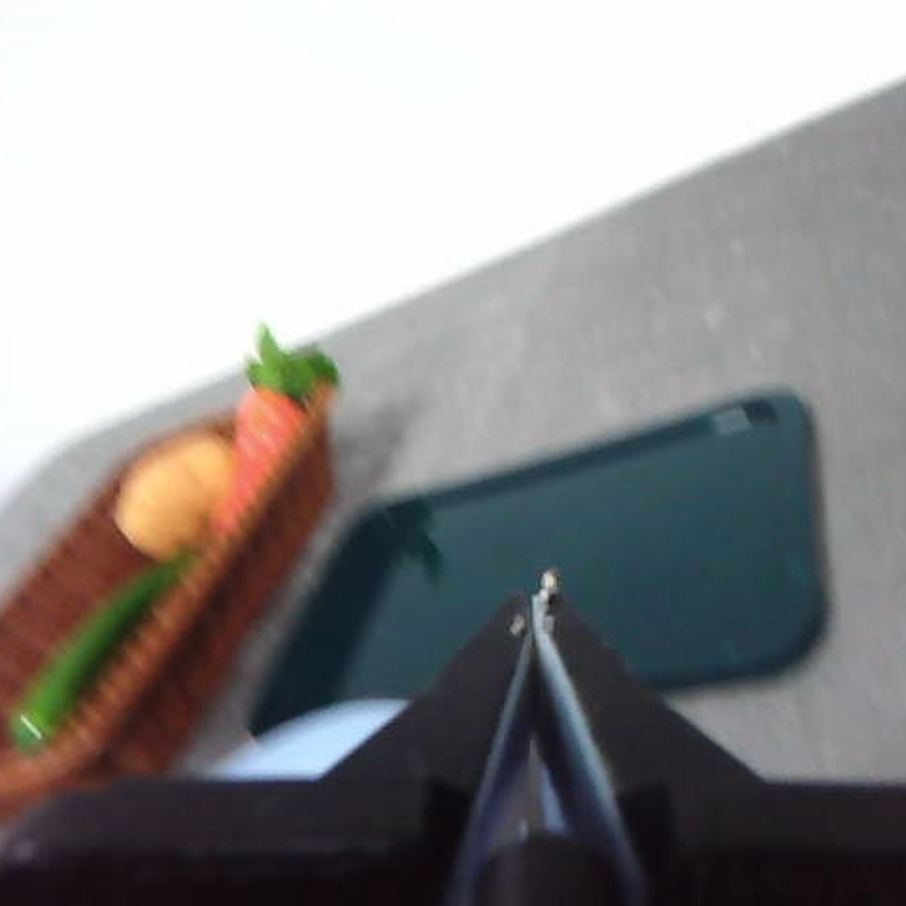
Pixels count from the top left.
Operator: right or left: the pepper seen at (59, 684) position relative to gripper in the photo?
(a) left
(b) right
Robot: (a)
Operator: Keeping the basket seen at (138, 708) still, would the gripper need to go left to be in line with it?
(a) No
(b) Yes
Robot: (b)
